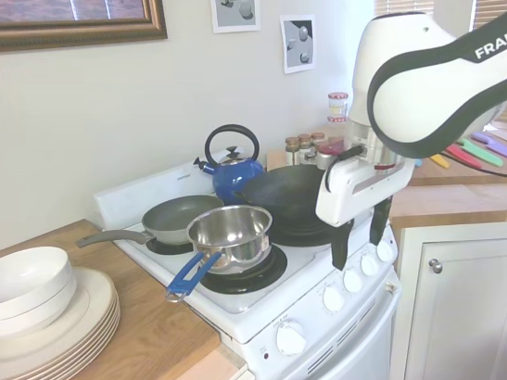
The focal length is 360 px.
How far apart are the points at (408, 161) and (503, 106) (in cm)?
17.5
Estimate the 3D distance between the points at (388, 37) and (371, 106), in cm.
10.7
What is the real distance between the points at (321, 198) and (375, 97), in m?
0.17
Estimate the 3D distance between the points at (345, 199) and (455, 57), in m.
0.22
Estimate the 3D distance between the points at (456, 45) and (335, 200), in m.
0.22
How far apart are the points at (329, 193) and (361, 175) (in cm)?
5.0
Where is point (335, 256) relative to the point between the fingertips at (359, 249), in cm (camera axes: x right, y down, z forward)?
-4.2, 0.5, -2.5
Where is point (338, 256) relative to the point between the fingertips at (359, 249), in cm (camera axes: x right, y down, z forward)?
-3.9, 0.4, -3.0
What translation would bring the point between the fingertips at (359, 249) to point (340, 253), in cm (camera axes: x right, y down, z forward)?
-3.8, -0.2, -3.7
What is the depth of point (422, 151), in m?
0.35
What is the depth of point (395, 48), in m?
0.42
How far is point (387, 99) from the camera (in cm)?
34.1
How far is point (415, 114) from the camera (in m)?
0.33
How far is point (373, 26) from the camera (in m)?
0.43
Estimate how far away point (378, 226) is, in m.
0.59
